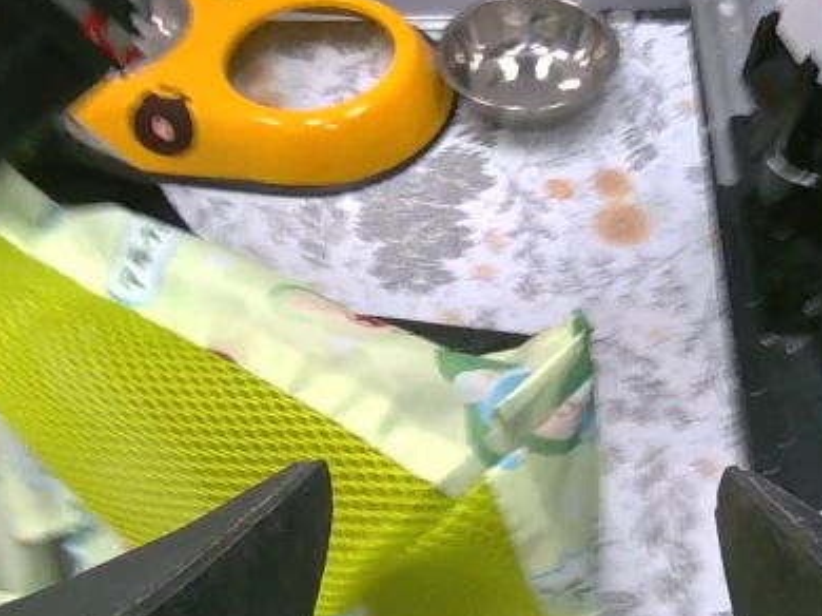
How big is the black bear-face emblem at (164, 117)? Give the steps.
Actual size ≈ 4.6 cm
Endpoints: (164, 89), (164, 155)
Apparent size = 155 − 89 = 66 px
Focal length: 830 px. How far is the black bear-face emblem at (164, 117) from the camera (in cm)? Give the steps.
Distance = focal length × actual size / apparent size = 830 × 4.6 / 66 = 57.8 cm
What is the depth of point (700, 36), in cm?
69.7
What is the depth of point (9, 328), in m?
0.276
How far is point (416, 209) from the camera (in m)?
0.594
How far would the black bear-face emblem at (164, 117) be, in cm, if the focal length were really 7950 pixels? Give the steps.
Distance = focal length × actual size / apparent size = 7950 × 4.6 / 66 = 554.1 cm
